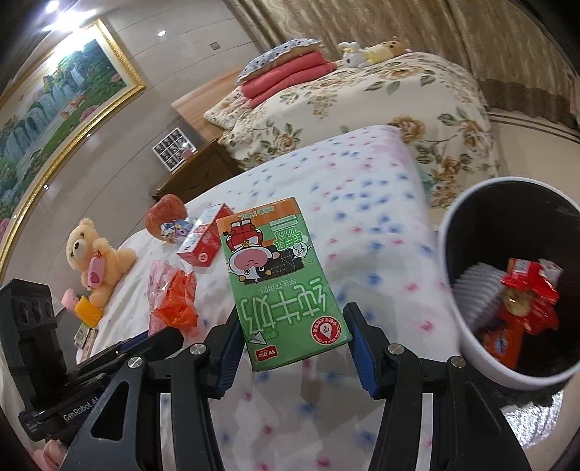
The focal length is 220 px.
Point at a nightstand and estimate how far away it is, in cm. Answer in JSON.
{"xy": [210, 166], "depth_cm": 128.8}
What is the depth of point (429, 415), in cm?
7.4
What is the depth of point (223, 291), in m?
0.216
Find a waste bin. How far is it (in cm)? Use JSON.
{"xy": [486, 229], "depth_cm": 18.1}
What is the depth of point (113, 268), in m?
0.436
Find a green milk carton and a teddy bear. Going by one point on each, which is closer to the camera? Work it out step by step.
Green milk carton: at (289, 311), depth ≈ 9.9 cm
Teddy bear: at (117, 260), depth ≈ 44.1 cm
Compare the depths: 9.9 < 44.1
Answer: green milk carton
